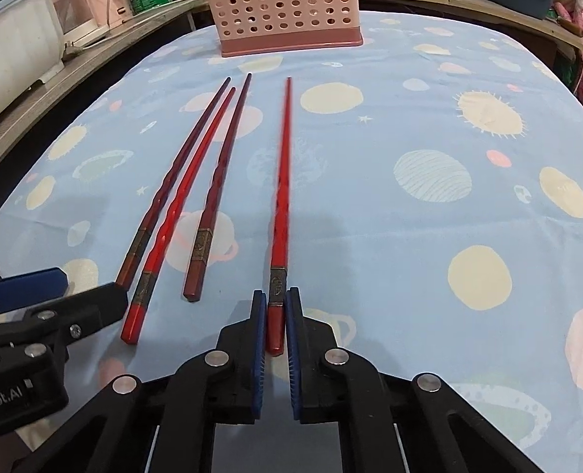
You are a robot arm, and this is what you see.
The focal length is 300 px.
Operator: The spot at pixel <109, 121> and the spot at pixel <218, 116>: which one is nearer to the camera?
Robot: the spot at pixel <218, 116>
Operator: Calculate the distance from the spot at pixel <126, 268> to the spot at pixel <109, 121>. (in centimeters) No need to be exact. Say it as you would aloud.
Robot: twenty-three centimetres
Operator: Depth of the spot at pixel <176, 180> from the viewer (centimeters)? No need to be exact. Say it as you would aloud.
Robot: nineteen centimetres
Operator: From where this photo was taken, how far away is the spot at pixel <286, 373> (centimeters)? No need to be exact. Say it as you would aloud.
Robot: eleven centimetres
